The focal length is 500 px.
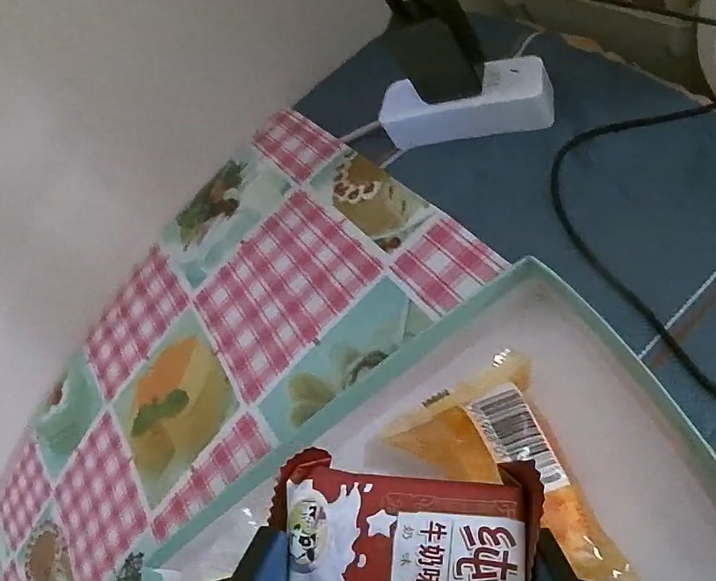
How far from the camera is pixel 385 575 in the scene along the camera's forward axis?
97 millimetres

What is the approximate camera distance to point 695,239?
0.676ft

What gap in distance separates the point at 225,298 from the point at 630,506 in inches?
11.65

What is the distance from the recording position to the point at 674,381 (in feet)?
0.592

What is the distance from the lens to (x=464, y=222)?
0.282 meters

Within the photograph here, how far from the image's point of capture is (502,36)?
361 mm

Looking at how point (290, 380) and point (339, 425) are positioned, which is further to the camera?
point (290, 380)

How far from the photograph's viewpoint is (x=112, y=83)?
0.362 m

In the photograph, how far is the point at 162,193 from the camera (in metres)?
0.439

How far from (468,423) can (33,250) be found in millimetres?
423

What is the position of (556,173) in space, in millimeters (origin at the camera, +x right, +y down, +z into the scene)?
(110, -72, 264)

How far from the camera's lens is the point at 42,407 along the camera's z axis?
43.2cm

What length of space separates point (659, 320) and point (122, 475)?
0.378 metres

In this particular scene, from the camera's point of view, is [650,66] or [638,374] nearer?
[638,374]

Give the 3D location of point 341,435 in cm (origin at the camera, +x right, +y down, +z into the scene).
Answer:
(-0.9, 7.3, 24.3)

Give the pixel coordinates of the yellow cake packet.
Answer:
[503,451]

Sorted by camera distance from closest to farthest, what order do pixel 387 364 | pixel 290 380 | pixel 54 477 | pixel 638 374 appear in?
pixel 638 374
pixel 387 364
pixel 290 380
pixel 54 477

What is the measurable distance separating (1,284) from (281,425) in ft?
1.106

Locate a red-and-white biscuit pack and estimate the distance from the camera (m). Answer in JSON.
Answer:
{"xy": [414, 563], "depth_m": 0.097}
